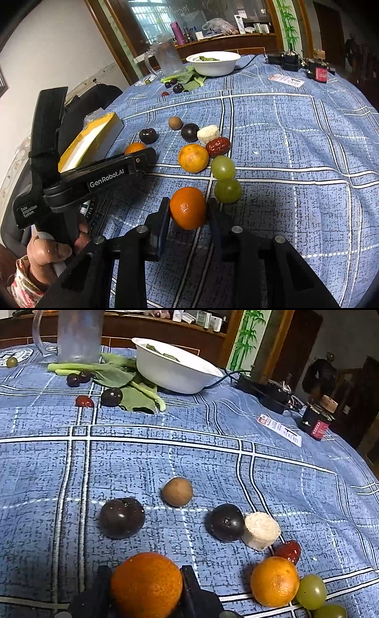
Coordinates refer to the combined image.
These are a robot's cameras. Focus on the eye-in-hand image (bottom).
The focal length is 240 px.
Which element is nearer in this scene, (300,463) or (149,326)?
(300,463)

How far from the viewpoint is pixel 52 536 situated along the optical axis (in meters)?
0.119

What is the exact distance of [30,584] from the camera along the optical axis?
0.091 meters

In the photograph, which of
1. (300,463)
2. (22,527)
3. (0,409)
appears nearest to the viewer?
(22,527)

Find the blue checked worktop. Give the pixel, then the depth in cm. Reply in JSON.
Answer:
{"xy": [281, 467], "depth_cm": 24.8}

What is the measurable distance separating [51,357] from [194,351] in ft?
2.499

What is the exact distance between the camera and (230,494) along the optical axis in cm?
20.6

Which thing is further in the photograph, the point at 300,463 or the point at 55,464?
the point at 300,463

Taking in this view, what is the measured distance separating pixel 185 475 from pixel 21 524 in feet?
0.443

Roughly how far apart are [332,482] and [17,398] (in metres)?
0.421

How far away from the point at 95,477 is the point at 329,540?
0.740 feet

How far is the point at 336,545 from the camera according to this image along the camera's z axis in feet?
0.640

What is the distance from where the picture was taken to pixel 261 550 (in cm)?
16.2

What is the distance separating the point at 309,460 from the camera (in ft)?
0.866

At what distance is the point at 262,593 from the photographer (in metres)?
0.120

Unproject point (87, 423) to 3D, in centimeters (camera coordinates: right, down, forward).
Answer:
(-9.9, -4.4, 21.7)

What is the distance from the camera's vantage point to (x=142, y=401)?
295 millimetres

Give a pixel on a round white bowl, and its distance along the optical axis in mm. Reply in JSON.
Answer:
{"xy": [177, 367], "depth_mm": 305}

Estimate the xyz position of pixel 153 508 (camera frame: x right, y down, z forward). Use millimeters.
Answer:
(-25, 31, 164)
